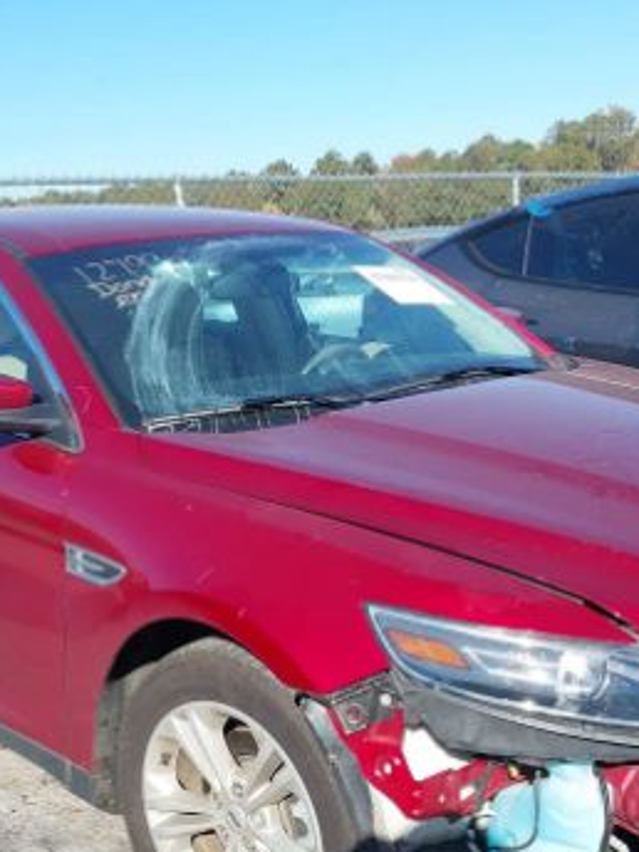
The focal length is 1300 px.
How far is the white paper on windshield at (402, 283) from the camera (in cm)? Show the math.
Endpoints: (357, 274), (450, 299)
Actual size ≈ 30.2 cm
Apparent size = √((450 − 357)² + (299 − 274)²) = 96 px
Depth = focal length × actual size ÷ apparent size = 1300 × 30.2 ÷ 96 = 409.0 cm
